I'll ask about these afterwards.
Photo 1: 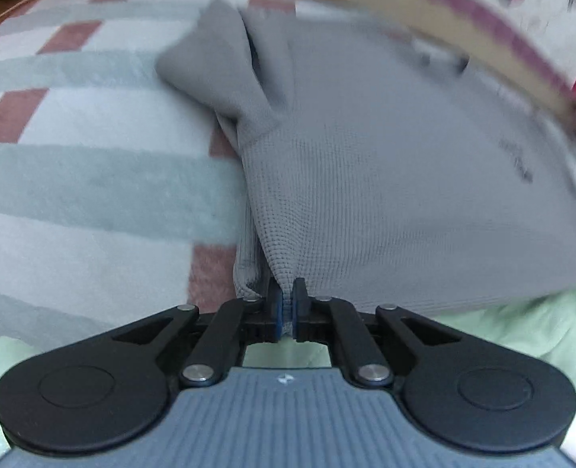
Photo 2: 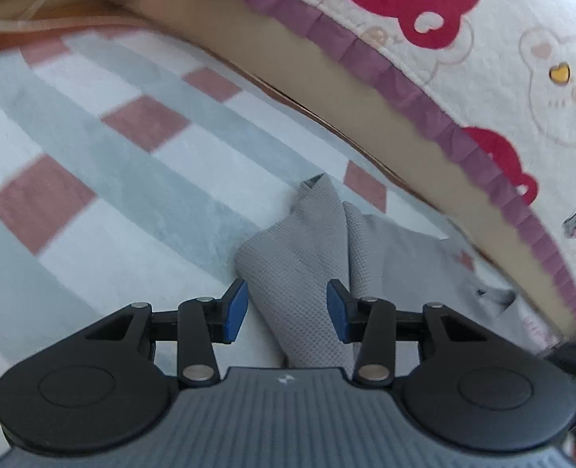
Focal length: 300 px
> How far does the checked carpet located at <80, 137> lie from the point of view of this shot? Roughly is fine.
That's 8in.
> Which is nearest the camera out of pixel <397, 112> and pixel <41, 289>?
Pixel <41, 289> is nearer the lens.
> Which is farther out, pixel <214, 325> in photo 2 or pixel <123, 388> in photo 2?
Pixel <214, 325> in photo 2, it's more distant.
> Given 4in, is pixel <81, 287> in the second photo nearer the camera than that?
No
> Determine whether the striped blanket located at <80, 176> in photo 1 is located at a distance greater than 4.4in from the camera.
Yes
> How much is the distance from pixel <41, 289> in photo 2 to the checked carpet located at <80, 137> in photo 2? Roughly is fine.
About 5in apart.
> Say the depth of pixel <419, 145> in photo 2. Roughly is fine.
Estimated at 16in.
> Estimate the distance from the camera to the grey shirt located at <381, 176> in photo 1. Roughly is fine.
The depth is 8in.
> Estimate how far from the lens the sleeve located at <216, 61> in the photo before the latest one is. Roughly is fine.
I'd estimate 8in.
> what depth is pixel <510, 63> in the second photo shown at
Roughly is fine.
I'd say 11in.
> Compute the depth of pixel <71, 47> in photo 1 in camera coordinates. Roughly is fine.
Looks like 9in.
